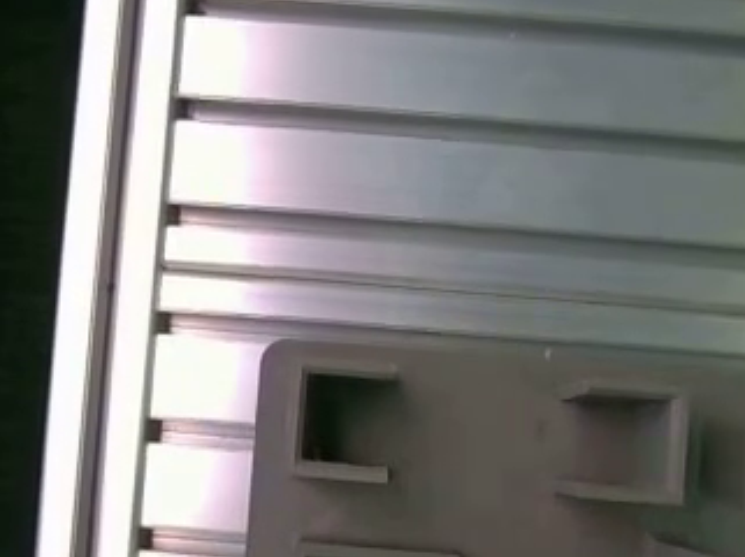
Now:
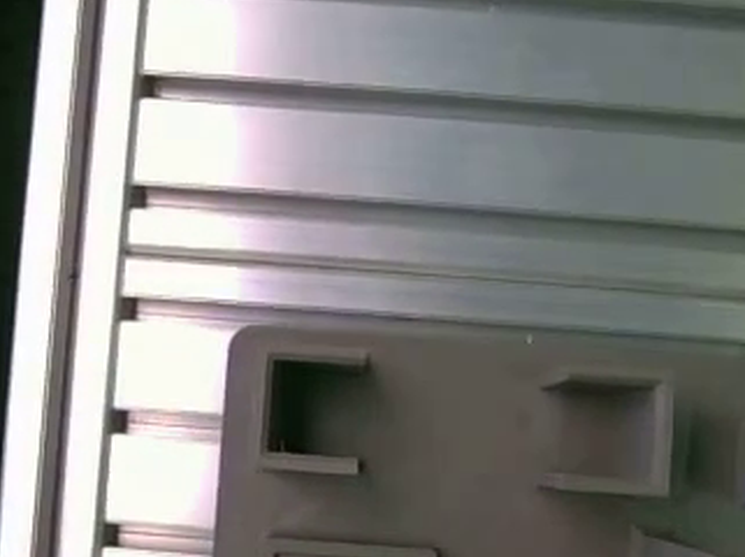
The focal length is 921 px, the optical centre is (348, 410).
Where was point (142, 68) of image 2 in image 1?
[178, 91]
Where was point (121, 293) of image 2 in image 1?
[158, 307]
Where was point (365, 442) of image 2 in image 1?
[394, 451]
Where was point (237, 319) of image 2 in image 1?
[270, 332]
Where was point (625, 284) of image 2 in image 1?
[640, 300]
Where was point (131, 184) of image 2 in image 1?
[167, 202]
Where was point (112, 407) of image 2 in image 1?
[148, 416]
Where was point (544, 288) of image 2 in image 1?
[562, 304]
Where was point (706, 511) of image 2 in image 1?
[717, 518]
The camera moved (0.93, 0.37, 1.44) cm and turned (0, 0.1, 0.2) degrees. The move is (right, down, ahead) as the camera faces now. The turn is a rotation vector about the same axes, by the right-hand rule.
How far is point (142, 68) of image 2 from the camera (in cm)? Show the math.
In image 1: (178, 91)
Lens distortion: small
Without the rotation = (178, 91) rotated by (0, -0.1, -0.2) degrees = (175, 91)
Shift in x = 175 - 142 = 33 px
Pixels from centre = 175 - 348 = -173 px
Depth = (focal length * move right - pixels from centre * move ahead) / shift = (921 * 0.93 - (-173) * 1.44) / 33 = (856.53 - (-249.12)) / 33 = 1105.65 / 33 = 33.5 cm
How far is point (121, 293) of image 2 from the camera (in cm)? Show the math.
In image 1: (158, 307)
Lens distortion: small
Without the rotation = (158, 307) rotated by (0, -0.1, -0.2) degrees = (156, 308)
Shift in x = 156 - 121 = 35 px
Pixels from centre = 156 - 348 = -192 px
Depth = (focal length * move right - pixels from centre * move ahead) / shift = (921 * 0.93 - (-192) * 1.44) / 35 = (856.53 - (-276.48)) / 35 = 1133.01 / 35 = 32.4 cm
